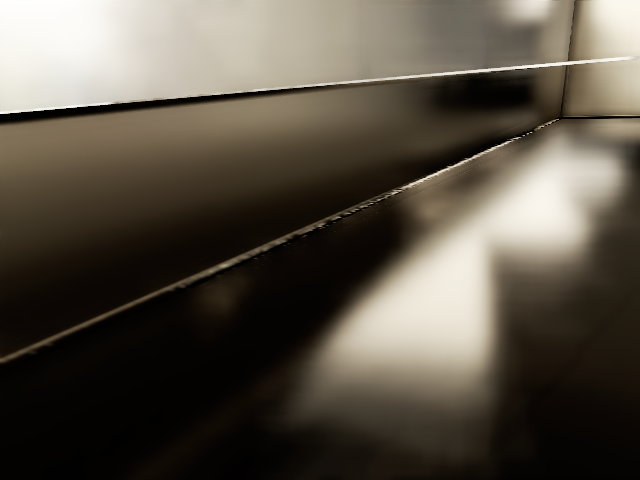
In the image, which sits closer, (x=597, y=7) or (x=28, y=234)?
(x=28, y=234)

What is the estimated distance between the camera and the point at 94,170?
0.214 feet

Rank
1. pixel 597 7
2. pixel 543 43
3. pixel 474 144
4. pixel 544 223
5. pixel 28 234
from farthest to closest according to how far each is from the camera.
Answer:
pixel 597 7 → pixel 543 43 → pixel 474 144 → pixel 544 223 → pixel 28 234

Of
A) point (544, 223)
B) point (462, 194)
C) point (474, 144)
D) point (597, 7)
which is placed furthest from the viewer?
point (597, 7)

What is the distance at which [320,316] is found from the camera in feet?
0.220

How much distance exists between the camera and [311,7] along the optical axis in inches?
3.68

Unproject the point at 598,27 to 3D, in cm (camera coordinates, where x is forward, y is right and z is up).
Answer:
(24.9, 16.7, 12.7)

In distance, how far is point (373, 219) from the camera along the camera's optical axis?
0.111 m

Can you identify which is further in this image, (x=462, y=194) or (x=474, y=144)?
(x=474, y=144)

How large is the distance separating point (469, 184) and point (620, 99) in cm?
18.9

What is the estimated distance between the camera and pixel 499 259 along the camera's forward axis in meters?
0.082

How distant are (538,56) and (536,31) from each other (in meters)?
0.014

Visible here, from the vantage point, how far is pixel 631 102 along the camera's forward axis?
250mm

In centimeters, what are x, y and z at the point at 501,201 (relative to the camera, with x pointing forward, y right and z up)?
(11.7, 5.1, 1.1)

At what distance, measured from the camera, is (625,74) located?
0.248m

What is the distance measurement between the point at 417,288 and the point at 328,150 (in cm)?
4.8

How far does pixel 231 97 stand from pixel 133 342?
1.90 inches

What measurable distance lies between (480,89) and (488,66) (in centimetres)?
1.1

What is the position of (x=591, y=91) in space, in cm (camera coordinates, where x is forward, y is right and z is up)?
(26.1, 17.1, 9.3)

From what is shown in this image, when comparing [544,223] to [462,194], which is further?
[462,194]

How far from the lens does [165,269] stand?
0.077 metres

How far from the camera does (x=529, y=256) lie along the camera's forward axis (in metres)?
0.082

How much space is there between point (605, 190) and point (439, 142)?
55 mm
